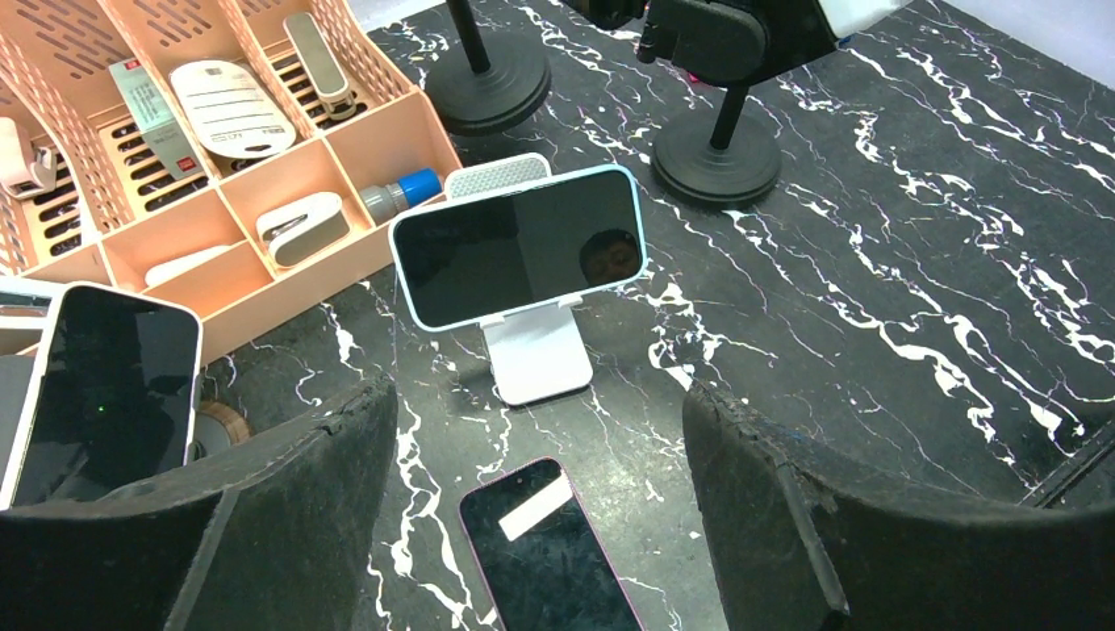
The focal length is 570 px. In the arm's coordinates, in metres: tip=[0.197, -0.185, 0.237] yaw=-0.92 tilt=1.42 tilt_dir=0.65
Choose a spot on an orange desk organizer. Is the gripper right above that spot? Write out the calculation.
Orange desk organizer: pixel (329, 257)
Where the gripper would land: (554, 541)
Offset right in the image ≈ -0.163 m
Offset up in the image ≈ 0.193 m
Image right, in the arm's axes = (cos(yaw), sin(yaw)) = (cos(-0.92), sin(-0.92)) = (0.606, -0.796)
Image up, in the arm's axes = (-sin(yaw), cos(yaw)) = (0.796, 0.606)
Move = offset right × image right + offset up × image up = -0.163 × (0.606, -0.796) + 0.193 × (0.796, 0.606) = (0.055, 0.247) m
Goal = tip + move = (0.197, -0.185) + (0.055, 0.247) = (0.252, 0.062) m
Distance to move = √(0.055² + 0.247²) = 0.253 m
Lined up (within 0.02 m)? 0.253 ≥ 0.02, so no
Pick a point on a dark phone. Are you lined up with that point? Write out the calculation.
Dark phone: pixel (546, 554)
Where the gripper would land: (554, 541)
Offset right in the image ≈ -0.005 m
Offset up in the image ≈ -0.007 m
Image right, in the arm's axes = (cos(yaw), sin(yaw)) = (cos(-0.92), sin(-0.92)) = (0.606, -0.796)
Image up, in the arm's axes = (-sin(yaw), cos(yaw)) = (0.796, 0.606)
Move = offset right × image right + offset up × image up = -0.005 × (0.606, -0.796) + (-0.007) × (0.796, 0.606) = (-0.009, 0.000) m
Goal = tip + move = (0.197, -0.185) + (-0.009, 0.000) = (0.188, -0.185) m
Distance to move = √((-0.009)² + 0.000²) = 0.009 m
Lined up (within 0.02 m)? 0.009 < 0.02, so yes
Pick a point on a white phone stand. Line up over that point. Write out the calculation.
White phone stand: pixel (539, 367)
Where the gripper would land: (554, 541)
Offset right in the image ≈ -0.009 m
Offset up in the image ≈ 0.115 m
Image right, in the arm's axes = (cos(yaw), sin(yaw)) = (cos(-0.92), sin(-0.92)) = (0.606, -0.796)
Image up, in the arm's axes = (-sin(yaw), cos(yaw)) = (0.796, 0.606)
Move = offset right × image right + offset up × image up = -0.009 × (0.606, -0.796) + 0.115 × (0.796, 0.606) = (0.086, 0.077) m
Goal = tip + move = (0.197, -0.185) + (0.086, 0.077) = (0.283, -0.108) m
Distance to move = √(0.086² + 0.077²) = 0.115 m
Already lined up (within 0.02 m)? 0.115 ≥ 0.02, so no
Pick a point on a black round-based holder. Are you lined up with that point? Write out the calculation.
Black round-based holder: pixel (722, 161)
Where the gripper would land: (554, 541)
Offset right in the image ≈ 0.145 m
Offset up in the image ≈ 0.302 m
Image right, in the arm's axes = (cos(yaw), sin(yaw)) = (cos(-0.92), sin(-0.92)) = (0.606, -0.796)
Image up, in the arm's axes = (-sin(yaw), cos(yaw)) = (0.796, 0.606)
Move = offset right × image right + offset up × image up = 0.145 × (0.606, -0.796) + 0.302 × (0.796, 0.606) = (0.328, 0.068) m
Goal = tip + move = (0.197, -0.185) + (0.328, 0.068) = (0.525, -0.117) m
Distance to move = √(0.328² + 0.068²) = 0.335 m
Lined up (within 0.02 m)? 0.335 ≥ 0.02, so no
